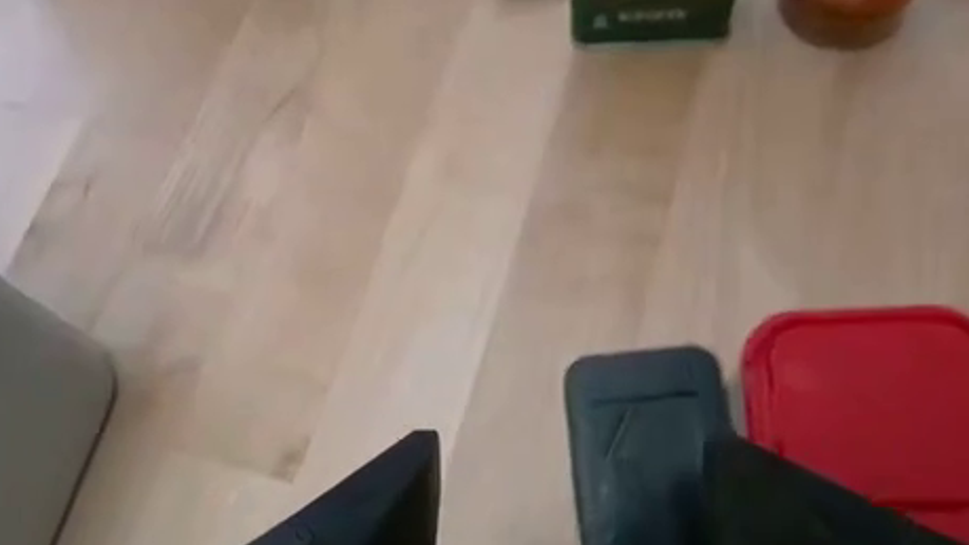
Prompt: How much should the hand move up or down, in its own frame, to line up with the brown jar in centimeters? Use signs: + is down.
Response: -8.9

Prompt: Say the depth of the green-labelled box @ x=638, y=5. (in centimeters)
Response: 23.9

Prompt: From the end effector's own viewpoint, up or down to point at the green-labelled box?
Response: up

